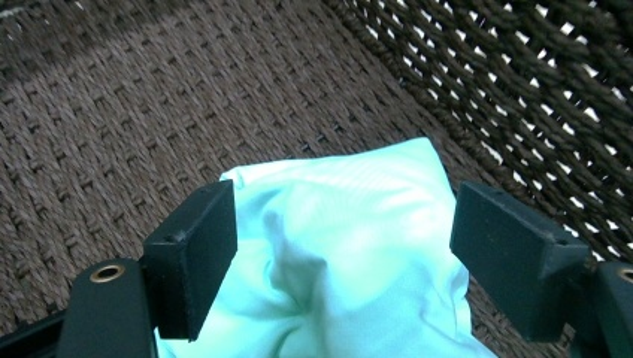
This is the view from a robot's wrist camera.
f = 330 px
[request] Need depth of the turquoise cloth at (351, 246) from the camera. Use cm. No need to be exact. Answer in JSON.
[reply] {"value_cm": 13}
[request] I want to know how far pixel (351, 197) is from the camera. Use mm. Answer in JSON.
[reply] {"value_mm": 141}
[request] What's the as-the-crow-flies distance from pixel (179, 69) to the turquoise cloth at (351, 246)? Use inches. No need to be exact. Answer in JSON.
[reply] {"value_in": 6}
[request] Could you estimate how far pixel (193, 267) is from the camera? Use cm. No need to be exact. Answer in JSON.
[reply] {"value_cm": 7}
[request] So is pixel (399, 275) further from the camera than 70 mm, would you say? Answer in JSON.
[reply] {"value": true}
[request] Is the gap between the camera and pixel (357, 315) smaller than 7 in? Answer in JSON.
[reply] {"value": true}
